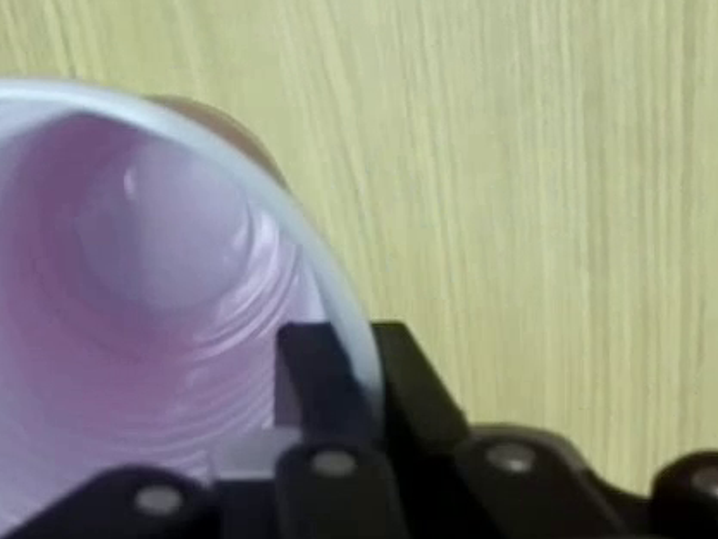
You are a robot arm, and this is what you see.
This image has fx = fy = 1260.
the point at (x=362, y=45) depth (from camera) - 19.3 in.
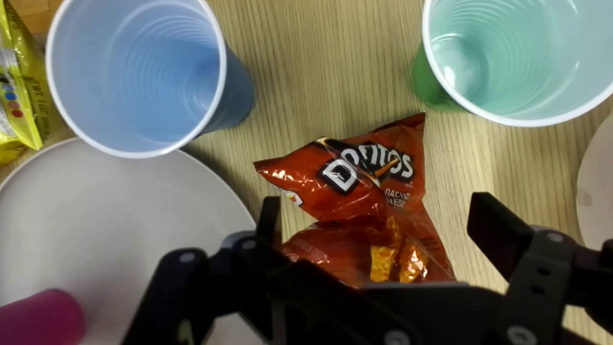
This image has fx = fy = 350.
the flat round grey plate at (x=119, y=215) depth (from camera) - 11.7 in.
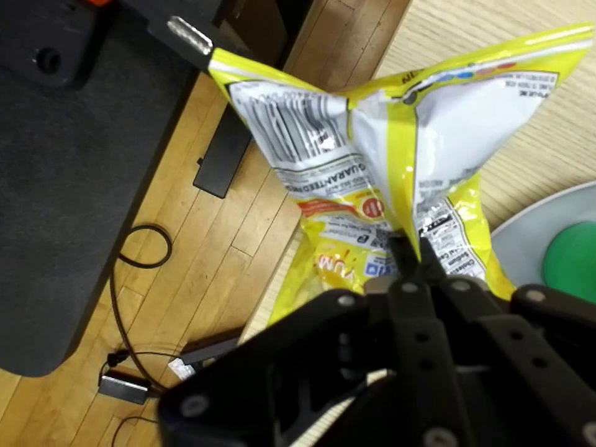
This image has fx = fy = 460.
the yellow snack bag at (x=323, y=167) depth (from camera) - 6.2 in.
